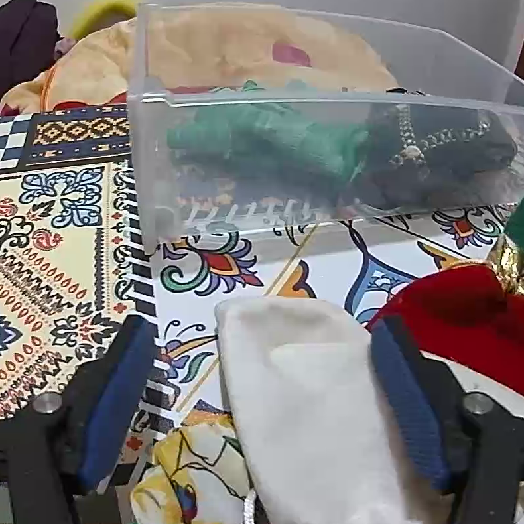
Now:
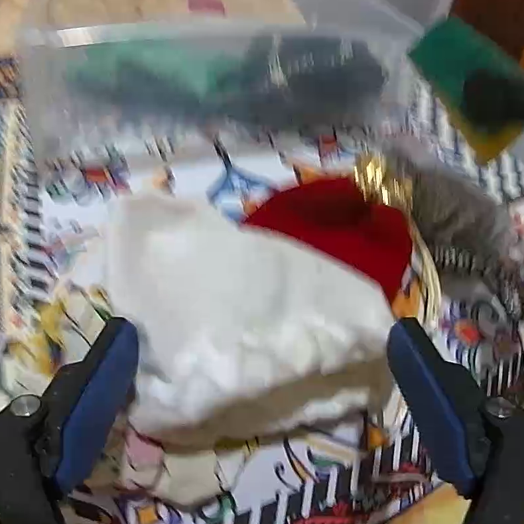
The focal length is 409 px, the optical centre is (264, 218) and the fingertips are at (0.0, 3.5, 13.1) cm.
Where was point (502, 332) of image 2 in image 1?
out of view
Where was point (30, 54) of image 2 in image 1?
[138, 111]
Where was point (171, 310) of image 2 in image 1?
[319, 450]
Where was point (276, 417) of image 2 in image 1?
out of view
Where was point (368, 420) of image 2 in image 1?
out of view
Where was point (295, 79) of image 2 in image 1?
[432, 155]
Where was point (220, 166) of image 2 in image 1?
[357, 255]
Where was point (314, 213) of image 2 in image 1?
[452, 309]
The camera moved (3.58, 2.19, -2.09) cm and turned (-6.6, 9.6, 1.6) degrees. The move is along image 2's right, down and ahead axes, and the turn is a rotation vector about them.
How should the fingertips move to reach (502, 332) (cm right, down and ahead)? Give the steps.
In image 1: out of view, so can't triangulate
Depth ≈ 17.9 cm
Right of the camera ≈ 12.2 cm
Down from the camera ≈ 5.9 cm
From the fingertips = (right, down, depth) − fingertips = (12.2, 5.9, 17.9) − (0.0, 3.5, 13.1) = (12.2, 2.4, 4.8) cm
If I closed now, would that point be between the fingertips? no
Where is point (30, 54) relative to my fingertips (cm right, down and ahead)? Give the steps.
In image 1: (138, 111)
Lens distortion: too large to triangulate
Depth ≈ 14.6 cm
Right of the camera ≈ -10.2 cm
Down from the camera ≈ -7.1 cm
From the fingertips = (right, down, depth) − fingertips = (-10.2, -7.1, 14.6) − (0.0, 3.5, 13.1) = (-10.2, -10.6, 1.5) cm
If I closed now, would that point be between the fingertips? no
